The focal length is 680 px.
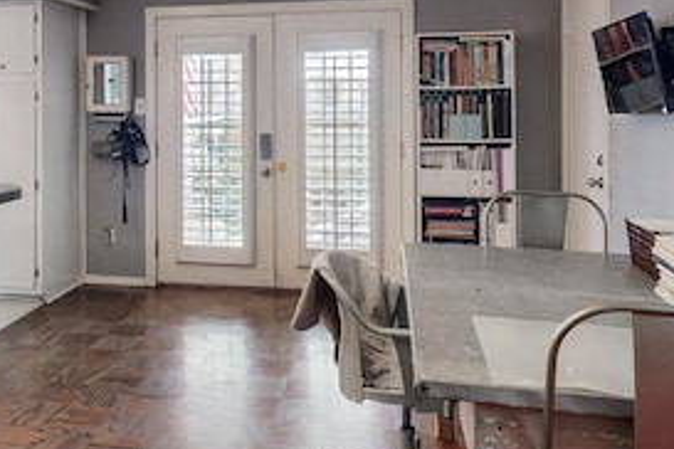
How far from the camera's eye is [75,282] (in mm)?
5005

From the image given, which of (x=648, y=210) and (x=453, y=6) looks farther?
(x=453, y=6)

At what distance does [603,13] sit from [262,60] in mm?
2212

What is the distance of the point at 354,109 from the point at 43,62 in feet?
7.15

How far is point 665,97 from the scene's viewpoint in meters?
2.80

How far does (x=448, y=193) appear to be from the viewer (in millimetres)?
4717

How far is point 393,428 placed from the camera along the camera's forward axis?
10.1ft

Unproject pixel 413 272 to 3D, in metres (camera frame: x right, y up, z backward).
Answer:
(0.25, -0.15, -2.50)

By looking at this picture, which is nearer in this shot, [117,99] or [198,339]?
[198,339]

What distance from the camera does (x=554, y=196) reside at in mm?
3147

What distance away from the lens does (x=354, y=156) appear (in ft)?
15.8

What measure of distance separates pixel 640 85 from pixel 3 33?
12.5 feet

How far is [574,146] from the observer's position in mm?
4471

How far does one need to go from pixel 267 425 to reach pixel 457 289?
1.18 metres

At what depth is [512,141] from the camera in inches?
182

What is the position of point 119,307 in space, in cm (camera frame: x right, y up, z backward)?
(-147, -54, -454)

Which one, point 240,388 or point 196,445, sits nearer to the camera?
point 196,445

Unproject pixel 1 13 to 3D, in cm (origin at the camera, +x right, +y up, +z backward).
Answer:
(-229, 143, -419)

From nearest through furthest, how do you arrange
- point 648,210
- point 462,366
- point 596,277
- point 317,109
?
point 462,366 → point 596,277 → point 648,210 → point 317,109

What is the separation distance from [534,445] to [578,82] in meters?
3.16

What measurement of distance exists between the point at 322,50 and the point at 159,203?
166 centimetres

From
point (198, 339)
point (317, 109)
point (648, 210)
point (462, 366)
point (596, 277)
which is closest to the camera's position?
point (462, 366)

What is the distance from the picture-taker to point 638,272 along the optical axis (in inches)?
102
